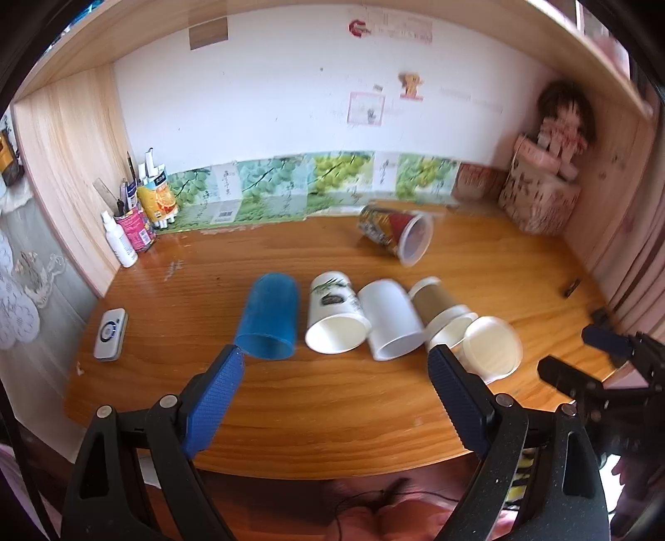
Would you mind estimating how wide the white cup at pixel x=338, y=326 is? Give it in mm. 64 millimeters
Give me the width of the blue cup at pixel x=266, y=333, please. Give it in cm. 6.5 centimeters
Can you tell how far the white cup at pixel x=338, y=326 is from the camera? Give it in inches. 11.3 inches
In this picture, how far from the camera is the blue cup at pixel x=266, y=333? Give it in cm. 26.7 centimeters
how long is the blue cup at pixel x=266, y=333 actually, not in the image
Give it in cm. 11.3 centimeters
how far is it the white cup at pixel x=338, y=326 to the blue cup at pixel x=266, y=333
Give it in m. 0.080 meters
